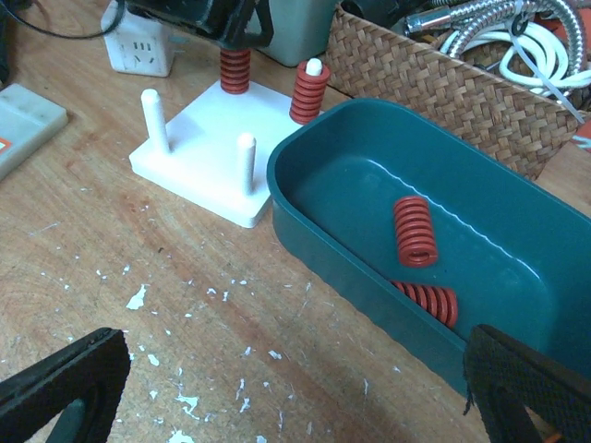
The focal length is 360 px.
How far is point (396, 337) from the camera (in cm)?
23.9
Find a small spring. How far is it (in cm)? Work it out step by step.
Pixel: (416, 235)
Opposite edges: (411, 197), (419, 267)
Size in pixels = sqrt((419 - 411)^2 + (267 - 197)^2) = 70 px
Physical size ≈ 5.7 cm
Depth = focal length * physical size / size in pixels = 360 * 5.7 / 70 = 29.3 cm
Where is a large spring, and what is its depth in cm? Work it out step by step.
Pixel: (235, 62)
Opposite edges: (221, 71), (249, 71)
Size in pixels = 249 - 221 = 28 px
Physical size ≈ 2.8 cm
Depth = focal length * physical size / size in pixels = 360 * 2.8 / 28 = 36.0 cm
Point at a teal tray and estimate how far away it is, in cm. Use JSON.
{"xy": [513, 246], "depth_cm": 30.4}
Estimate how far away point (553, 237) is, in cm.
28.0
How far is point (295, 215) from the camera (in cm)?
22.3
